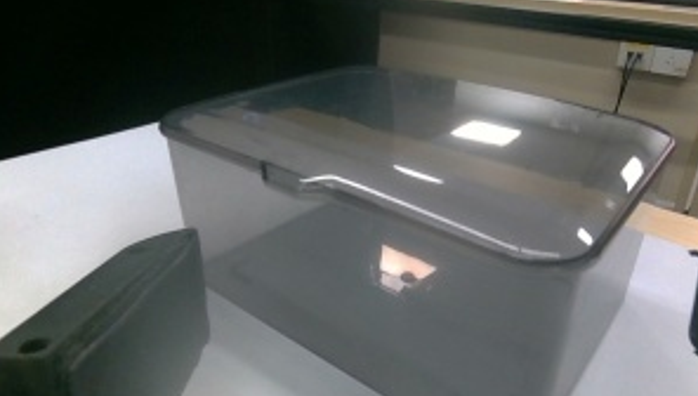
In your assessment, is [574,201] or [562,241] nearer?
[562,241]

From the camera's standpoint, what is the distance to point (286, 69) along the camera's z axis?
1.624 meters

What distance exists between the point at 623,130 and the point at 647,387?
0.426 feet

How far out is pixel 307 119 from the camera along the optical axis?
10.79 inches

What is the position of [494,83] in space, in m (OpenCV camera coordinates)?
(0.443, -0.347, 1.527)

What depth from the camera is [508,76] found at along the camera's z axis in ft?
4.892

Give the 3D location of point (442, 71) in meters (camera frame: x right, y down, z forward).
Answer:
(0.301, -0.403, 1.626)

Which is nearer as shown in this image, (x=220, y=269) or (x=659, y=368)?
(x=659, y=368)

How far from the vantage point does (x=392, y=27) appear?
1.684 m

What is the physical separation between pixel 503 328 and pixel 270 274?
0.128 meters

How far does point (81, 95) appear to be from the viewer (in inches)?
44.43

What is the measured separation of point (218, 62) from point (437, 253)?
1407 mm

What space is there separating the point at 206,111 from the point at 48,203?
214 millimetres

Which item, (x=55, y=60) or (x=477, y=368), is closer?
(x=477, y=368)

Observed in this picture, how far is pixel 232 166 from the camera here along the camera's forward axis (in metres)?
0.250

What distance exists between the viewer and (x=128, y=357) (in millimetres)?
70

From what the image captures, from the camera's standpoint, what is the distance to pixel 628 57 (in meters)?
1.244
